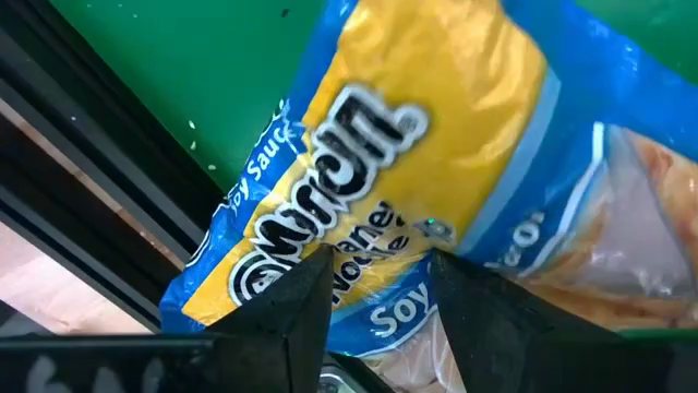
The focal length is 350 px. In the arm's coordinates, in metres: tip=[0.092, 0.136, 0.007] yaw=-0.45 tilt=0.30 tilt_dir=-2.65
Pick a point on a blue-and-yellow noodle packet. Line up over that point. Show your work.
Blue-and-yellow noodle packet: at (404, 186)
Spot straight below the gripper: (384, 261)
Error right in the picture ≈ 0.004 m
Error up in the picture ≈ 0.033 m
Picture right, in the arm's axes = (cos(yaw), sin(yaw)) = (cos(-0.45), sin(-0.45)) = (0.900, -0.435)
Picture up, in the arm's axes = (-sin(yaw), cos(yaw)) = (0.435, 0.900)
Move = error right × picture right + error up × picture up = 0.004 × (0.900, -0.435) + 0.033 × (0.435, 0.900) = (0.018, 0.028) m
Target = tip + move = (0.092, 0.136) + (0.018, 0.028) = (0.110, 0.164) m
Distance to move = √(0.018² + 0.028²) = 0.033 m
Lined up to begin with (within 0.02 m)? 0.033 ≥ 0.02, so no
